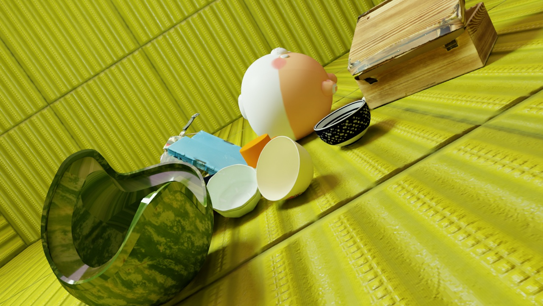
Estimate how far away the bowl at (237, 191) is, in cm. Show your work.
Edges: (208, 191), (259, 191)
True size ≈ 10.6 cm
Size in pixels = 259 − 208 = 51 px
Focal length ≈ 390 px
Depth = focal length × true size / size in pixels = 390 × 10.6 / 51 = 81.1 cm
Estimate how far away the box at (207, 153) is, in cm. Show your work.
Edges: (182, 137), (245, 164)
True size ≈ 20.3 cm
Size in pixels = √((245 − 182)² + (164 − 137)²) = 69 px
Depth = focal length × true size / size in pixels = 390 × 20.3 / 69 = 114.7 cm
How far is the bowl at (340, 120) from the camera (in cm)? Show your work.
Edges: (318, 136), (369, 109)
True size ≈ 12.3 cm
Size in pixels = √((369 − 318)² + (136 − 109)²) = 58 px
Depth = focal length × true size / size in pixels = 390 × 12.3 / 58 = 82.7 cm
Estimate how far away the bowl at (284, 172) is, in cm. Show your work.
Edges: (282, 135), (282, 200)
True size ≈ 12.0 cm
Size in pixels = 200 − 135 = 65 px
Depth = focal length × true size / size in pixels = 390 × 12.0 / 65 = 72.0 cm
